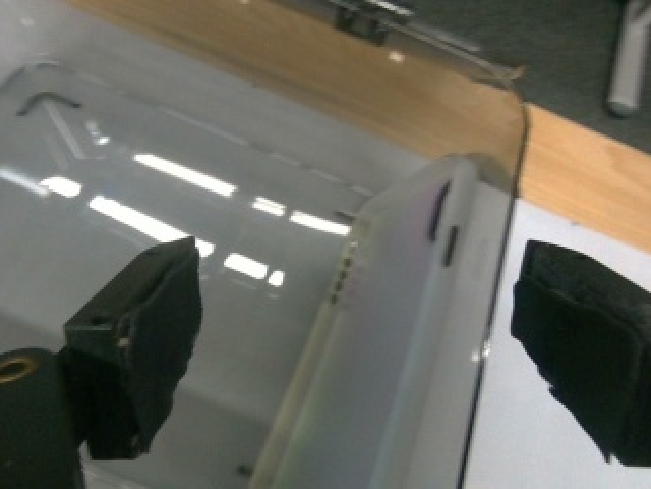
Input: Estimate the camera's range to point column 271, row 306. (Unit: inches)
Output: Close to 8.1 in.
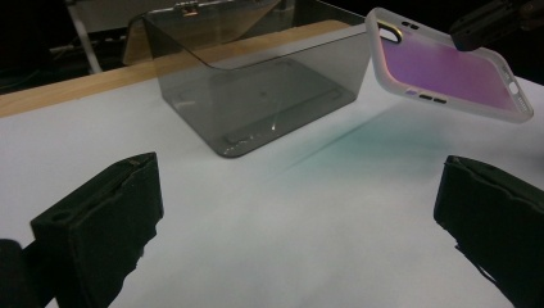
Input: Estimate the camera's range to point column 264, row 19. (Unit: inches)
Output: Close to 16.4 in.
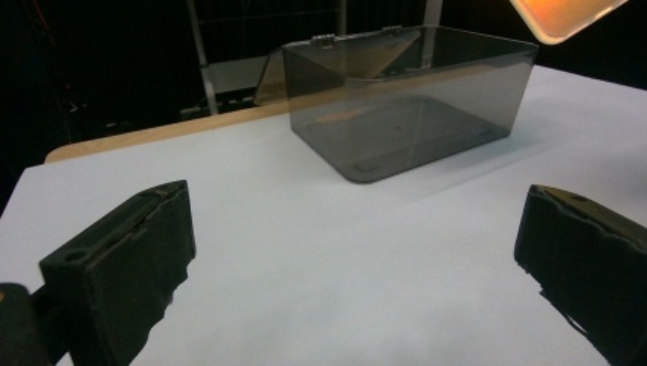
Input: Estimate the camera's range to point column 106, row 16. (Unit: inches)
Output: Close to 55.6 in.
